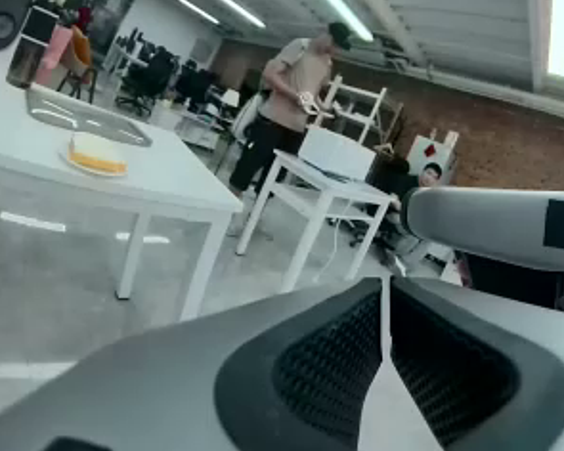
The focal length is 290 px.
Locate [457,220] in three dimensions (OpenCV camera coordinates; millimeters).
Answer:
(74, 2, 111)

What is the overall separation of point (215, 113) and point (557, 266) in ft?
13.04

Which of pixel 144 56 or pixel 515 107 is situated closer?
pixel 515 107

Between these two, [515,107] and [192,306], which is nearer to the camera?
[192,306]

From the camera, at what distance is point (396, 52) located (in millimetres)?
3651

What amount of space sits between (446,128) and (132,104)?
5161mm

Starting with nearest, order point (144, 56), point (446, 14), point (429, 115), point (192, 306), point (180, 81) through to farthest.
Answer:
point (192, 306), point (446, 14), point (429, 115), point (144, 56), point (180, 81)

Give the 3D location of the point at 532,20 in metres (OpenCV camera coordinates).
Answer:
(1.997, -1.625, 1.354)

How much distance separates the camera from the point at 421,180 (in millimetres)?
2808

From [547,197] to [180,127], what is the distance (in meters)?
4.59

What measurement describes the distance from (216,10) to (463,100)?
17.636 ft

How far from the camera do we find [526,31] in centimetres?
175.3

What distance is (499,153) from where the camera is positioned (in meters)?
2.98

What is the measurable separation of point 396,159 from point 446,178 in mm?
705

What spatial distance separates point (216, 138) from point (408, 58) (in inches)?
128.67

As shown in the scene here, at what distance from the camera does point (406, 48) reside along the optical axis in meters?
3.33

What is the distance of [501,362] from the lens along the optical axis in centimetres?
6.0

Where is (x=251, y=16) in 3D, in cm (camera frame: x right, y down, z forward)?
(-87.0, -395.5, 488.0)

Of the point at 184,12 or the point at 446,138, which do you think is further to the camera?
the point at 184,12

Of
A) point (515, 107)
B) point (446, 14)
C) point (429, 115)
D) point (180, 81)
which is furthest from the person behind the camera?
point (180, 81)

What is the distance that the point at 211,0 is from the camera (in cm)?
517.3

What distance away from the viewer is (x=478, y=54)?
2.70 meters

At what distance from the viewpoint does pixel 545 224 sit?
0.09m
